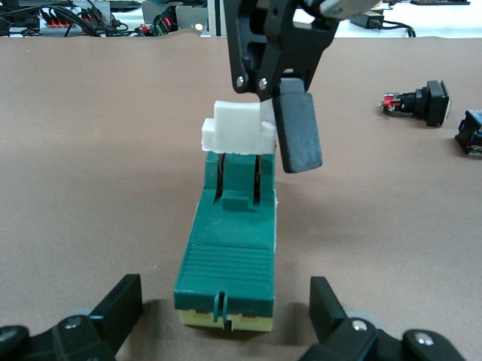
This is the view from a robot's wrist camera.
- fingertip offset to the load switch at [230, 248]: right: 0.2 inches; up: 1.3 inches; back: 0.8 inches
